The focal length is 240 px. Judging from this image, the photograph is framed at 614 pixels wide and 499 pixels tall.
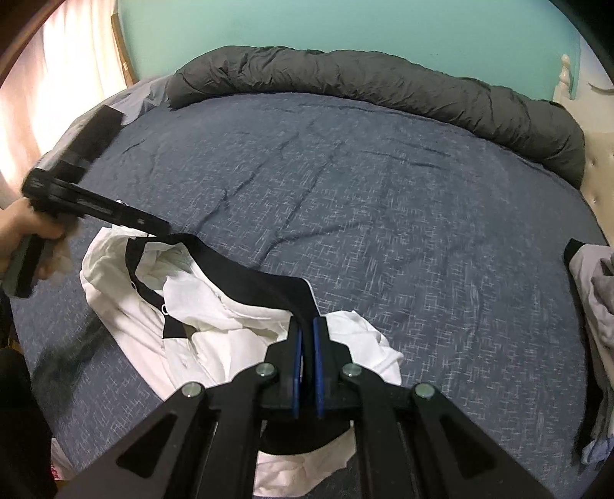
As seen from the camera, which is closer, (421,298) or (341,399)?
(341,399)

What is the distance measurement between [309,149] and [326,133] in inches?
3.75

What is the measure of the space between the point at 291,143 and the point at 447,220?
0.35 metres

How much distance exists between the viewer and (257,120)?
0.56m

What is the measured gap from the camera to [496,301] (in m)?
0.23

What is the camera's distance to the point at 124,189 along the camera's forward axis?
40.5 cm

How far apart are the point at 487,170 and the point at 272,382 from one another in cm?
62.5

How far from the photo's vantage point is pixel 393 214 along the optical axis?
0.32 meters

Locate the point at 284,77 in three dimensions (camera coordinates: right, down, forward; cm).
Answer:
(-7.4, -66.7, 65.5)

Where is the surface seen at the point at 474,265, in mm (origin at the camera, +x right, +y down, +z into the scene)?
(231, 4, 262)

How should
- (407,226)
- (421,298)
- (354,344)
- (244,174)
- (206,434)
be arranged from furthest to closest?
(244,174), (407,226), (421,298), (354,344), (206,434)

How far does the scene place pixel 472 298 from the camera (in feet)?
0.77

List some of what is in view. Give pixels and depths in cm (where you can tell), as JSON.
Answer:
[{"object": "collar", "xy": [245, 276]}, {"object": "bright curtain", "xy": [57, 77]}, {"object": "shirt", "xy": [230, 326], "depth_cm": 18.7}, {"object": "rolled dark grey duvet", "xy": [383, 84], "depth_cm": 57.6}]

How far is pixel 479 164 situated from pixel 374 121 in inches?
12.05

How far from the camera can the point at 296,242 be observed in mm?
298

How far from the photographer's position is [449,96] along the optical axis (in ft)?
1.66

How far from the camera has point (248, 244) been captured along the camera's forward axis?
0.30m

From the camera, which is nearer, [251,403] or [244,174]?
[251,403]
